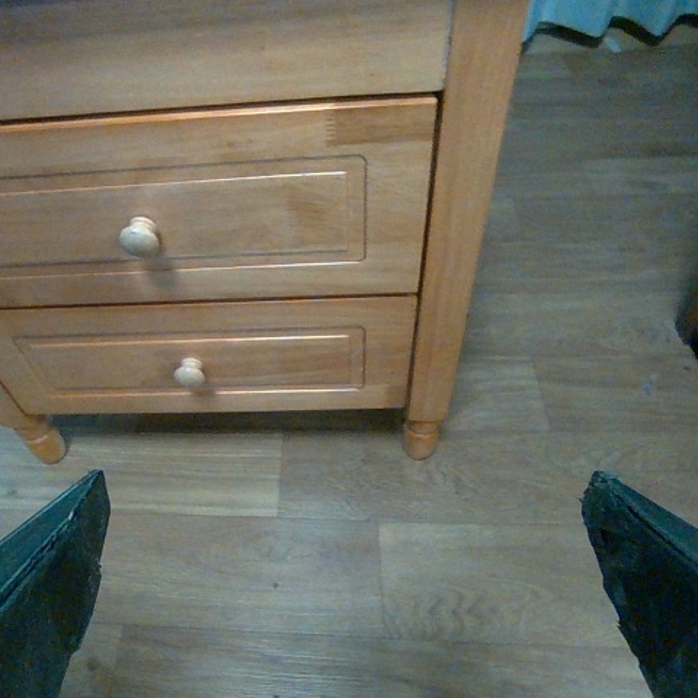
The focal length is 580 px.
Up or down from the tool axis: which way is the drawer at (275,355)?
down
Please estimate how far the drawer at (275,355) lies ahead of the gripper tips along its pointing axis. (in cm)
34
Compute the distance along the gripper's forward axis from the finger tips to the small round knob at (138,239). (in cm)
28
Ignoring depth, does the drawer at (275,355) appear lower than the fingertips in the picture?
no
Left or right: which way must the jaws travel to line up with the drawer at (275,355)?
left
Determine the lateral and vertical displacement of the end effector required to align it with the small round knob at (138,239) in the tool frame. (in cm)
10 left and 5 down
